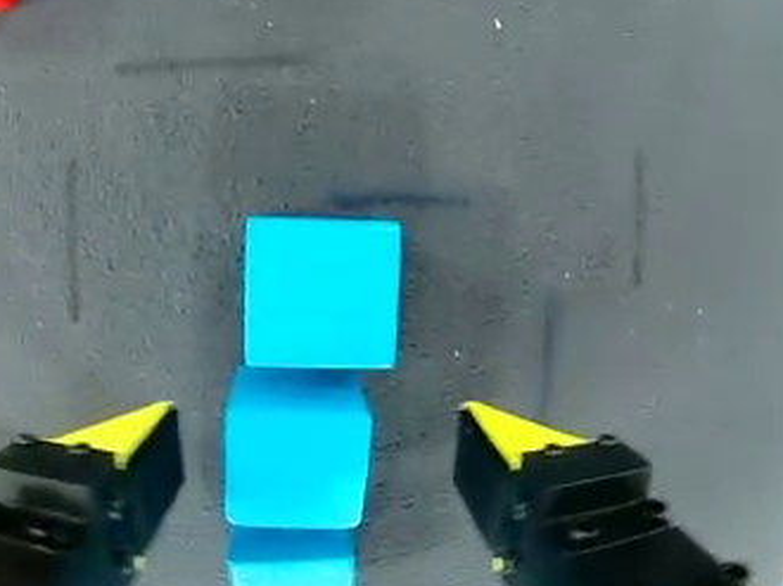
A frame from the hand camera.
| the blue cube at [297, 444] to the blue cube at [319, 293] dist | 1.3 inches |
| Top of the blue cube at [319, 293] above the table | 1.2 inches |
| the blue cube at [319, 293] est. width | 1.2 inches |
